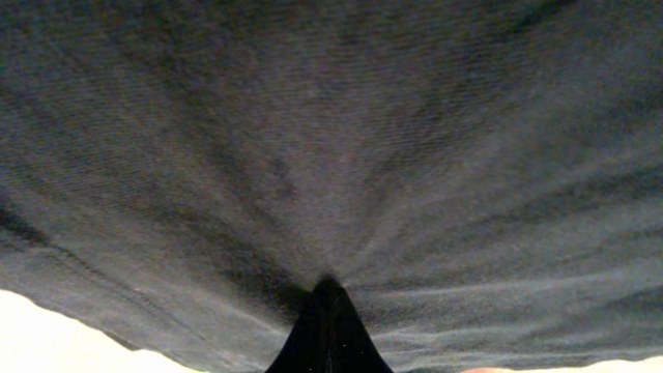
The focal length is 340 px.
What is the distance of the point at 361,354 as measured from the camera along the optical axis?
6.0 cm

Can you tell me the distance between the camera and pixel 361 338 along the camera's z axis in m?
0.065

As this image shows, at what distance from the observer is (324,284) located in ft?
0.324

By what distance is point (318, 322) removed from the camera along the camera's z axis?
7.3cm

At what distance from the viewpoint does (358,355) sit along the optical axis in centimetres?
5.9
